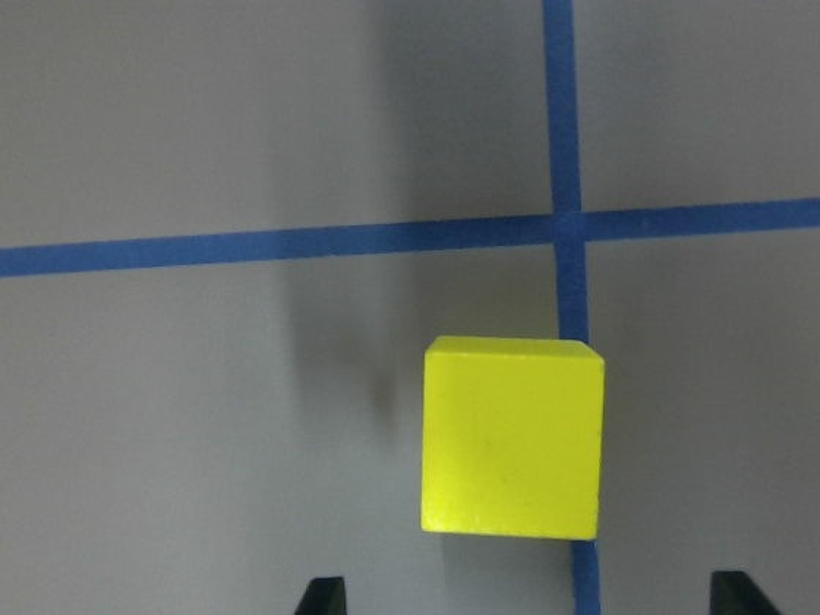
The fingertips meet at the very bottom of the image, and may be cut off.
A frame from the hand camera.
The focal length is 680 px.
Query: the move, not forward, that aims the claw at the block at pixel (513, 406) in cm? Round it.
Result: Move the gripper 0cm to the left and 4cm up.
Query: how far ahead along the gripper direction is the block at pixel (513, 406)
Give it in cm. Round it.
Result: 3cm from the fingertips.
